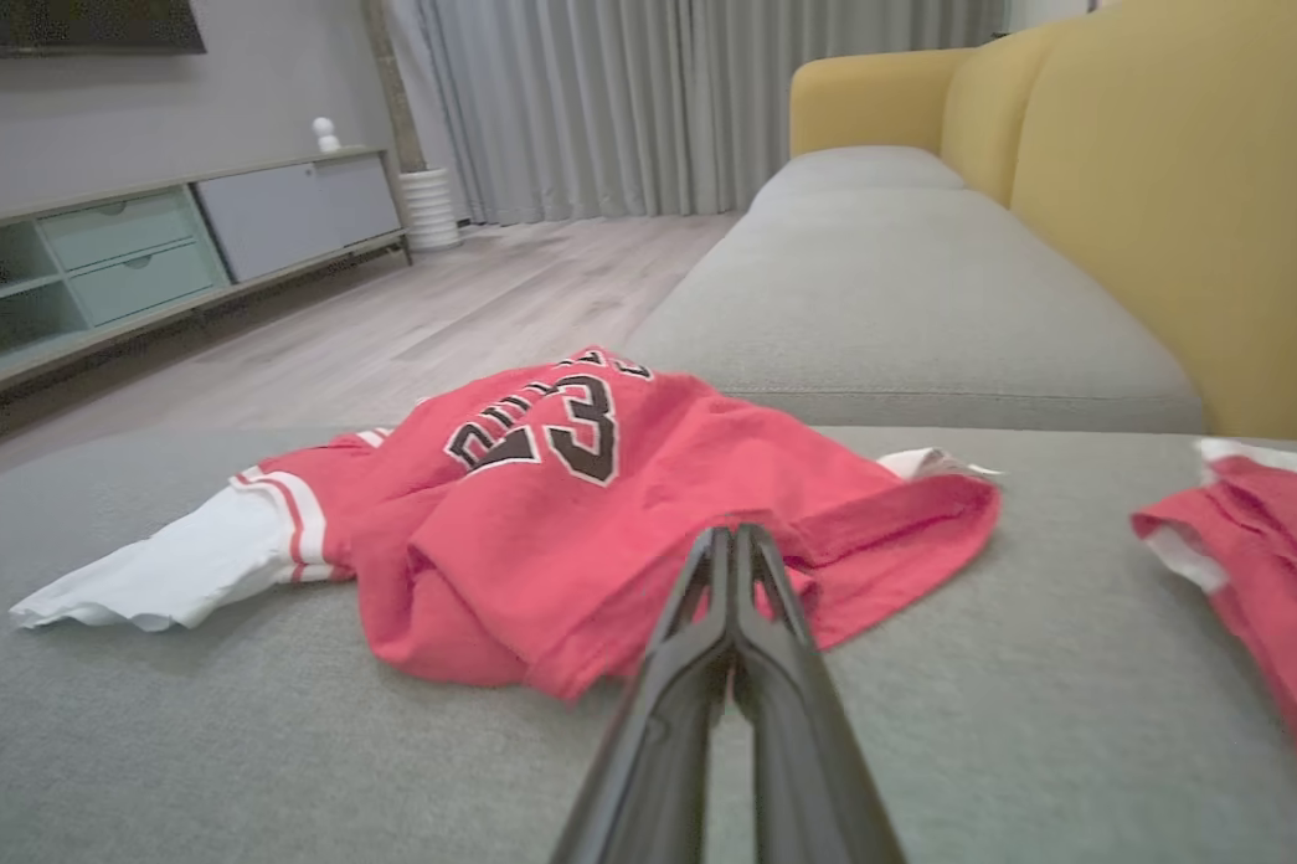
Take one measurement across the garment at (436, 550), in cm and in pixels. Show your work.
Actual span ≈ 37.9 cm
Endpoints: (84, 621), (930, 453)
Span in the image = √((930 − 84)² + (621 − 453)²) = 863 px
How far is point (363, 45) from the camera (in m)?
2.824
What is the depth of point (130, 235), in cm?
166.3
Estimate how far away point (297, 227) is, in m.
2.191
